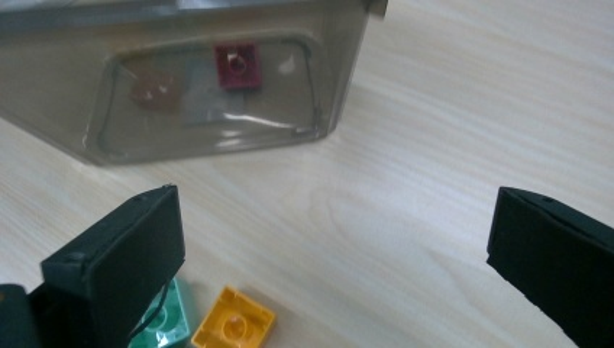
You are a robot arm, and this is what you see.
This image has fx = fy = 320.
**Question:** Is the yellow brick seen at (233, 321) out past 10 inches from the camera? Answer yes or no.
**Answer:** no

**Question:** Please tell me the depth of the green brick seen at (167, 321) as seen from the camera. Give it in inches. Tell me briefly.
**Answer:** Approximately 6.5 inches.

**Question:** Estimate the camera's range to the surface at (341, 126). Give it in inches. Tell me briefly.
**Answer:** Depth: 9.6 inches.

**Question:** Compare the depth of the surface at (607, 195) and the surface at (154, 15). Which is farther? Tell me briefly.
**Answer:** The surface at (607, 195) is the farther one.

**Question:** Along the viewing direction, how far away is the surface at (461, 54) (inches)? Tell me briefly.
**Answer:** That's 10.9 inches.

**Question:** How far is the surface at (262, 34) from me, looking through this camera (inches)? Tell me briefly.
**Answer:** Estimated at 5.3 inches.

**Question:** Need depth of the surface at (125, 248) from the camera. Give it in inches. Tell me briefly.
**Answer:** The depth is 2.5 inches.

**Question:** I'm wondering how far the yellow brick seen at (233, 321) is from the green brick seen at (167, 321). Give it in inches. Tell me briefly.
**Answer:** The distance is about 1.4 inches.

